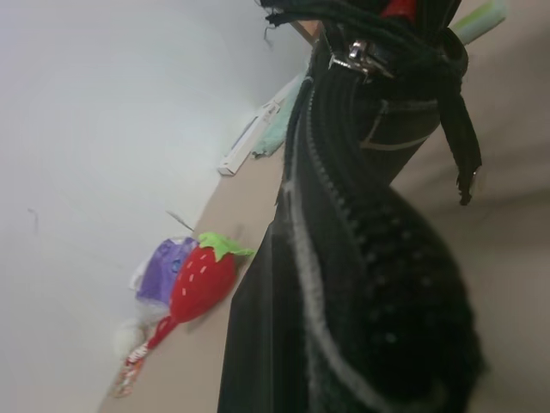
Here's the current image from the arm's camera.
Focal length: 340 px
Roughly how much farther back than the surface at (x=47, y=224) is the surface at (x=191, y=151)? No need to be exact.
205 millimeters

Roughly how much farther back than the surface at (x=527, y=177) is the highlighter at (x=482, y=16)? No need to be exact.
104 millimeters

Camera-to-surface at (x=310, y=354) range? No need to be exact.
65 millimeters

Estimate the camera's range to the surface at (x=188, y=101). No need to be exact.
786 millimeters

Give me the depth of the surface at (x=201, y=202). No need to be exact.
732 millimeters

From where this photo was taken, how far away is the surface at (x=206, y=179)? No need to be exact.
755 millimeters

